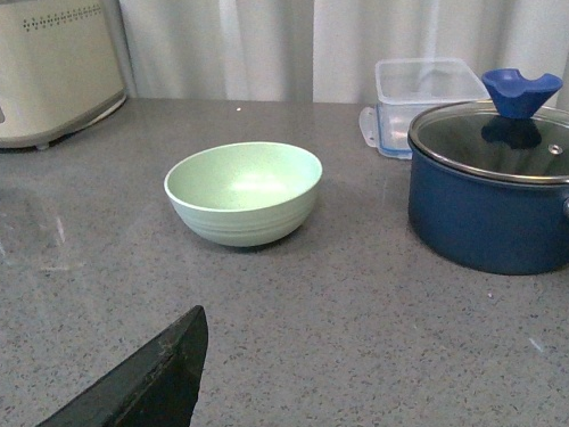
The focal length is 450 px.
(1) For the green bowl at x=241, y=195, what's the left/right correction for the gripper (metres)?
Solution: left: 0.112
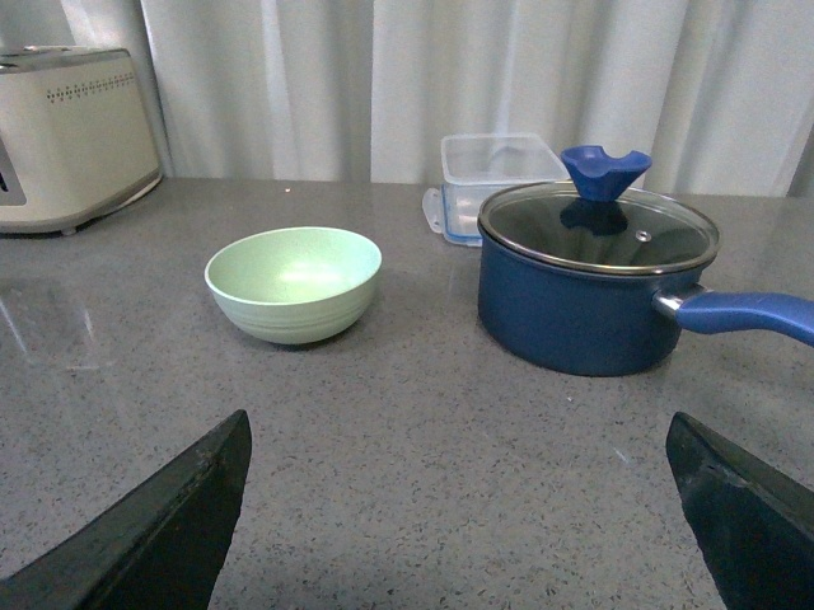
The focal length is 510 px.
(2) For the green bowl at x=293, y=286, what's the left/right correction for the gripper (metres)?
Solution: left: 0.108
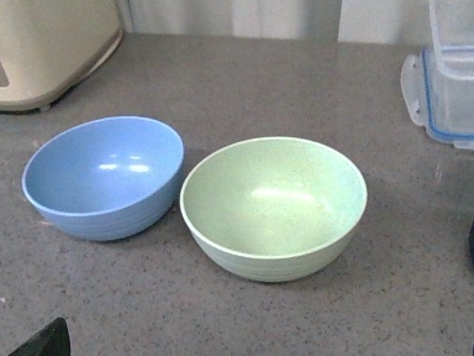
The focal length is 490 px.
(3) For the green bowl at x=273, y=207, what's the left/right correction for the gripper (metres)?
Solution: right: 0.033
